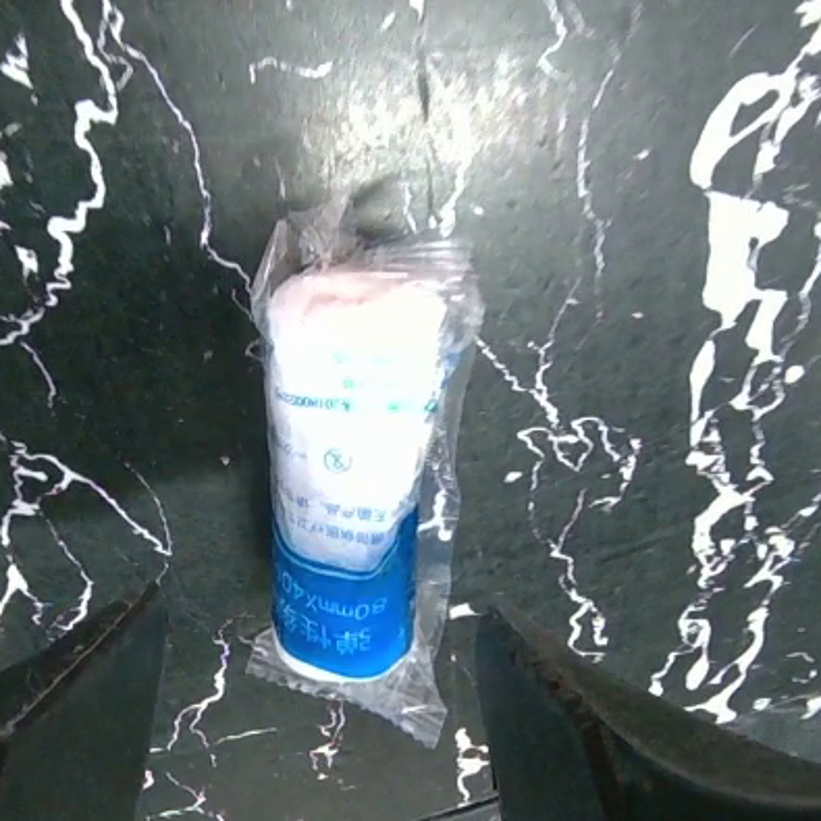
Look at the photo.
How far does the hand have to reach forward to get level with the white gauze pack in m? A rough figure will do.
roughly 0.02 m
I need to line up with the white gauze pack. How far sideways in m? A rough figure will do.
right 0.01 m
